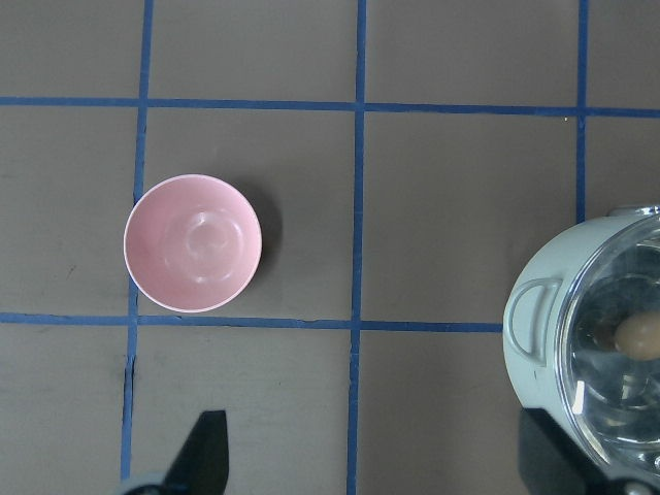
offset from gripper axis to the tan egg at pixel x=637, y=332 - right by 26.5 centimeters, down by 4.7 centimeters
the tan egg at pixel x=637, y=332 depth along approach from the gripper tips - 26.8 centimeters
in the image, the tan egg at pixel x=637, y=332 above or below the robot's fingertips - above
